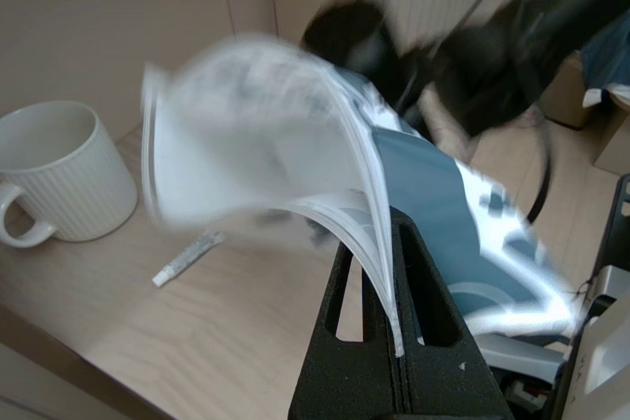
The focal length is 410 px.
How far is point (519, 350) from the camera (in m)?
0.842
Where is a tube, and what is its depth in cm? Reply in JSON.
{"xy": [187, 258], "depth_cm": 37.2}
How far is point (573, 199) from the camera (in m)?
1.377
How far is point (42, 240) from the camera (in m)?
0.359
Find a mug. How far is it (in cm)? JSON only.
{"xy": [56, 172], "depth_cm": 32.9}
